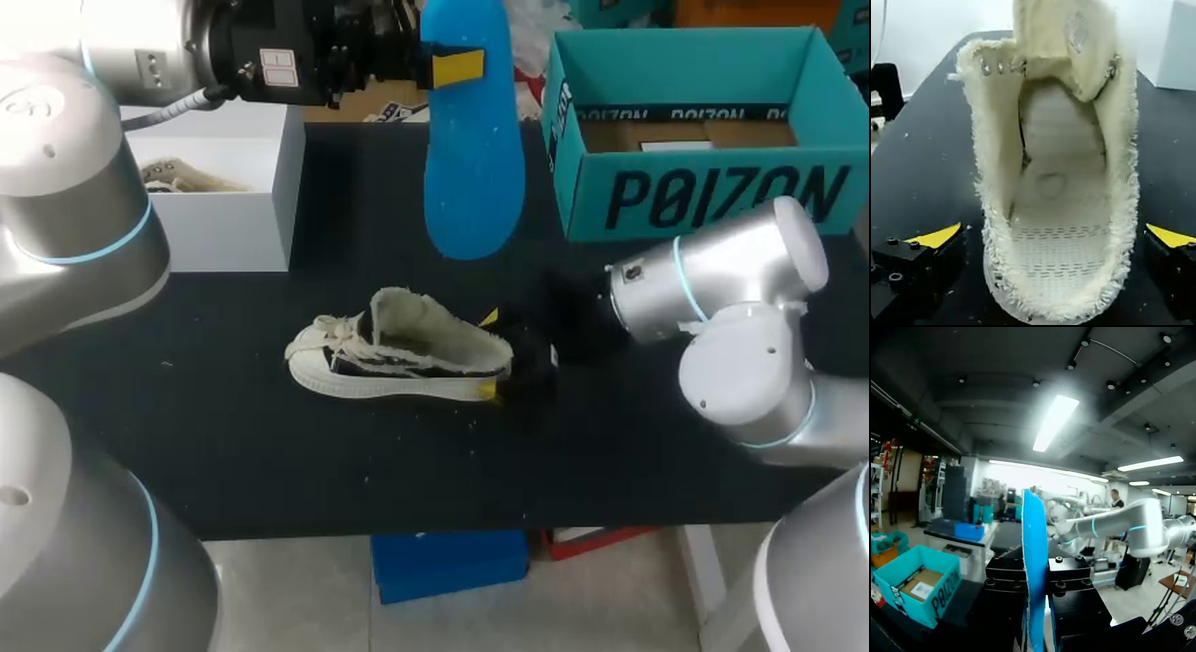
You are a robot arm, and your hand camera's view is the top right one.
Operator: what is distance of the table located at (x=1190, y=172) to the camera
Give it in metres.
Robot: 0.185 metres or so.
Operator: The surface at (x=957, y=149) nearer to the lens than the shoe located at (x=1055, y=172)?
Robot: No
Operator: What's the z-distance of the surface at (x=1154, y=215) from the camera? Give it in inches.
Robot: Roughly 6.1 inches from the viewpoint.
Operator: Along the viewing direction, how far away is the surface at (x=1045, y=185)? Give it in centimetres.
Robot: I'd say 16.5 centimetres.
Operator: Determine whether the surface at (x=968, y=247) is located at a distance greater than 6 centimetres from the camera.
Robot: Yes
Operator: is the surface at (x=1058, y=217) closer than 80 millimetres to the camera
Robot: No
